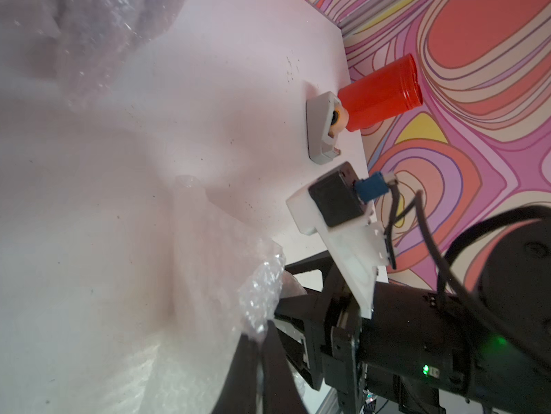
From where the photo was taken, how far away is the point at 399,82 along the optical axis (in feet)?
1.609

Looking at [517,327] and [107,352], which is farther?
[107,352]

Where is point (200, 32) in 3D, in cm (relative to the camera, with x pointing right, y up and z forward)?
(-9.4, 20.2, 27.6)

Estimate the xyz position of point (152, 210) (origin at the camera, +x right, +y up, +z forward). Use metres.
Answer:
(-0.116, -0.003, 0.207)

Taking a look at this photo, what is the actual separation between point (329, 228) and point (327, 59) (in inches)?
21.03

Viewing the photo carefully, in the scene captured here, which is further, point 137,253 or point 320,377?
point 137,253

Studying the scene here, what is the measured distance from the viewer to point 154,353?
197mm

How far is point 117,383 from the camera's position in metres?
0.174

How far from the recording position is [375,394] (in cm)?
46.3

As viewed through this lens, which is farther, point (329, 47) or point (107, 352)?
point (329, 47)

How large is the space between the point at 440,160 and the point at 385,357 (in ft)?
1.949

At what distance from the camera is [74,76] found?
0.142 meters

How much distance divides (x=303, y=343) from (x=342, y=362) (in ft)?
0.101

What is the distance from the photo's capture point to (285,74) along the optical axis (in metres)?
0.414

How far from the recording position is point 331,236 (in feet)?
0.505

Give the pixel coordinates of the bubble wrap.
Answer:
(261, 286)

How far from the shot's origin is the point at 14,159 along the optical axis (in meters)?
0.141
